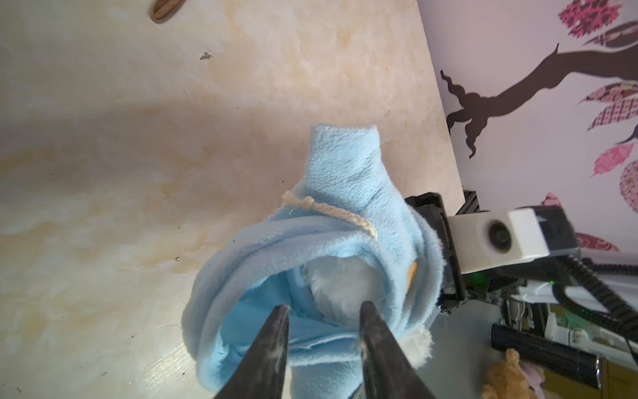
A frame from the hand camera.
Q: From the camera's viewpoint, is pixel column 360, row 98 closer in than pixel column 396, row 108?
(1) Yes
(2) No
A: (1) Yes
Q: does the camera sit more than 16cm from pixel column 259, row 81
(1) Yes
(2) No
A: (1) Yes
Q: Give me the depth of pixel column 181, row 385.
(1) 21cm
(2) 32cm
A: (1) 21cm
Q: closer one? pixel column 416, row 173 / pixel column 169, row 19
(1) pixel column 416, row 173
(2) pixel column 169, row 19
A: (2) pixel column 169, row 19
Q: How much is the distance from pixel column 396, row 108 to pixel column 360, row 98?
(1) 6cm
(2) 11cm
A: (2) 11cm
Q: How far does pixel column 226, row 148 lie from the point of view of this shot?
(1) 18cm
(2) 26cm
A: (2) 26cm
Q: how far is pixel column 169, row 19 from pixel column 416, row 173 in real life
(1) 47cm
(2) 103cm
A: (1) 47cm
